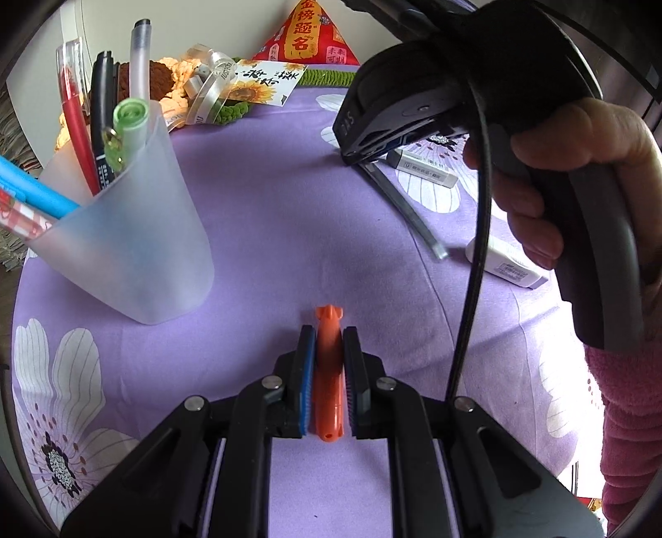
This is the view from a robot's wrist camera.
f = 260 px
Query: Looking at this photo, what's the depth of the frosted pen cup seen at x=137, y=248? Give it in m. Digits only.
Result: 0.071
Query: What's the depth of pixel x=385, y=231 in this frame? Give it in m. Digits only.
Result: 0.168
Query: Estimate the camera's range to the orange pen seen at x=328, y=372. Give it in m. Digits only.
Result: 0.111
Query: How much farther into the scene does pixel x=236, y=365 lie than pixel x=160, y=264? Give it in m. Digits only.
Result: 0.031
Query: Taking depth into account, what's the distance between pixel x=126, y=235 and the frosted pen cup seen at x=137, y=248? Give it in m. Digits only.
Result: 0.009
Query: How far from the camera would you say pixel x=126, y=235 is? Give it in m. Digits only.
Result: 0.063
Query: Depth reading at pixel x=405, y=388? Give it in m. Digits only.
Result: 0.076
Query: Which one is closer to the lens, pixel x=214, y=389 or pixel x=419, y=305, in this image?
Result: pixel x=214, y=389
